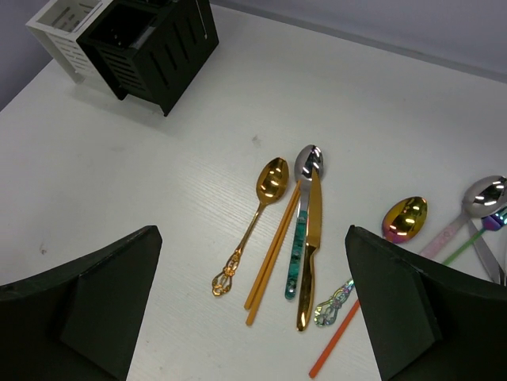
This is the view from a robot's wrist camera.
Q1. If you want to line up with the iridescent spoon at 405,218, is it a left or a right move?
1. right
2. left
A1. 1

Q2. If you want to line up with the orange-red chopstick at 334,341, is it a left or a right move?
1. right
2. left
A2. 1

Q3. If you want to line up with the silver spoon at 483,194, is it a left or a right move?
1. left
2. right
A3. 2

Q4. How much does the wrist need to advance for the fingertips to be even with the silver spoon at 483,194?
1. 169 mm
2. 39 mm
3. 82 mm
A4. 1

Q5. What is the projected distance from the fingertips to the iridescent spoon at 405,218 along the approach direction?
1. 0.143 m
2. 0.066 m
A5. 1

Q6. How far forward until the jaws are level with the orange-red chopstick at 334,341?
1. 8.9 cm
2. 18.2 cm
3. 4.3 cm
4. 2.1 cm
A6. 4

